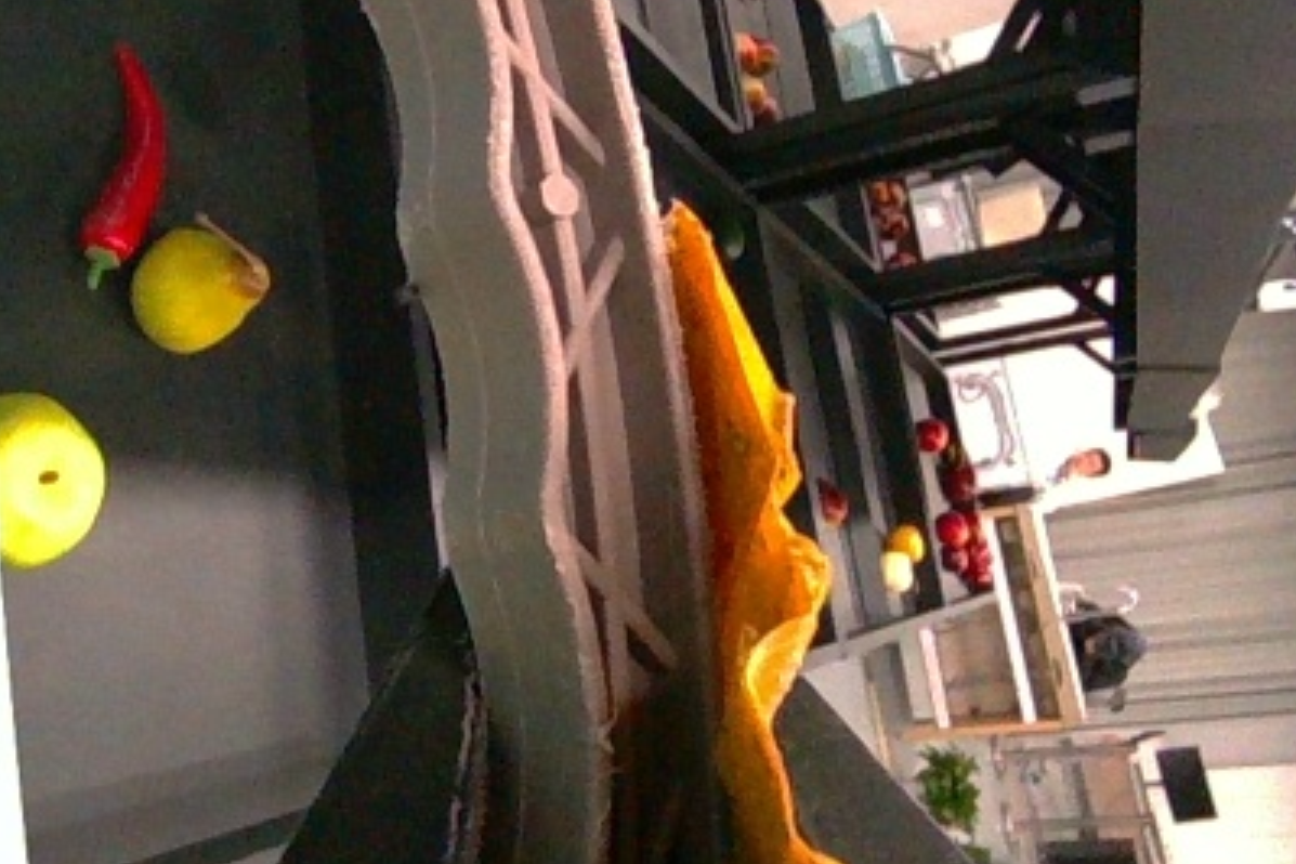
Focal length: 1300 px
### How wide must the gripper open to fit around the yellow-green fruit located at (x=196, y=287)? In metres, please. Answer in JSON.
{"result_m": 0.066}

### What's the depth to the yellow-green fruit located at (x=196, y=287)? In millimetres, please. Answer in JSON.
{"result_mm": 725}

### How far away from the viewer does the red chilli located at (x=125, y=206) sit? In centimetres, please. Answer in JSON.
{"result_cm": 72.5}

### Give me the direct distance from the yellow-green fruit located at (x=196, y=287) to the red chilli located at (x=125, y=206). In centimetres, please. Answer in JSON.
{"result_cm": 6.1}

